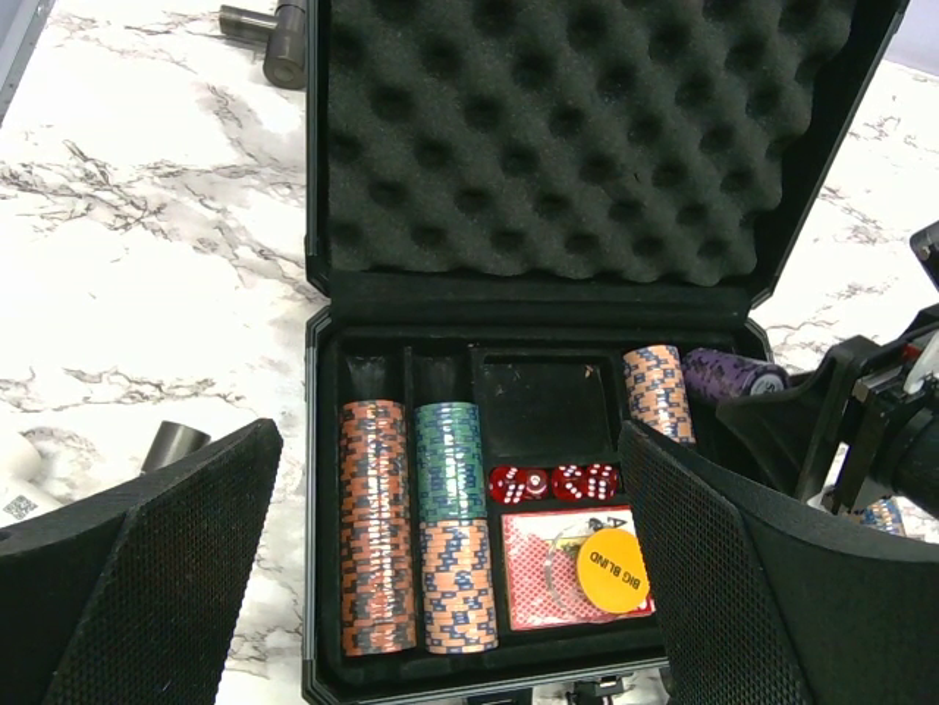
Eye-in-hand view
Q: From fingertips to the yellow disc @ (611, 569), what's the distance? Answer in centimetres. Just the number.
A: 23.3
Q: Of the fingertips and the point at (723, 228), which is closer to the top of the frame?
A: the point at (723, 228)
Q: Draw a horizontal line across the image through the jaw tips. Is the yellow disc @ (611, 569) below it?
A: yes
